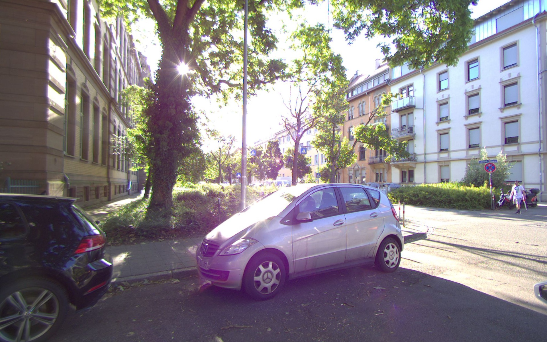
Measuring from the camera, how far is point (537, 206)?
17459mm

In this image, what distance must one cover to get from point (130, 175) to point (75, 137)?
803 inches

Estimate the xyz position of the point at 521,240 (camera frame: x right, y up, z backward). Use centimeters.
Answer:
(649, -172, -741)

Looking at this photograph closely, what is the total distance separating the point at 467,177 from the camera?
68.3ft

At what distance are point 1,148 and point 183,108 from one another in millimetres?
5352

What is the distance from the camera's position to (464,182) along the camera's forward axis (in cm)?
2120

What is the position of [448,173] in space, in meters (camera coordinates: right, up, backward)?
(18.62, -0.08, -30.15)

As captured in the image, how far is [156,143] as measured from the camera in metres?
9.71

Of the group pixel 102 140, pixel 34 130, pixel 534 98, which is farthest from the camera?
pixel 534 98

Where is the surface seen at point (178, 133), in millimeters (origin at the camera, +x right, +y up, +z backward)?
(-3422, 1340, -9898)

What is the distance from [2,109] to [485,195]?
23451 millimetres

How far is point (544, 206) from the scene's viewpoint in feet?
56.2

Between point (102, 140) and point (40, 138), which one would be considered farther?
point (102, 140)

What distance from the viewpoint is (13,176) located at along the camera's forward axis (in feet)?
27.3

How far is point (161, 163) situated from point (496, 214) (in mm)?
14124

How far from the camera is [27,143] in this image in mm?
8509

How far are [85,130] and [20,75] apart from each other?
556 cm

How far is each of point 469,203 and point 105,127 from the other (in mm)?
23728

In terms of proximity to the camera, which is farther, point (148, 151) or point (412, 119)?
point (412, 119)

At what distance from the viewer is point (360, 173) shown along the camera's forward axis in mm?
44003

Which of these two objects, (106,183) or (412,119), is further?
(412,119)

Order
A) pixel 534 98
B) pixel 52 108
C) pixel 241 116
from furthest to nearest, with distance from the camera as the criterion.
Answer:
pixel 534 98 → pixel 52 108 → pixel 241 116

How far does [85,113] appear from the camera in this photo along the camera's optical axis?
13.8 meters
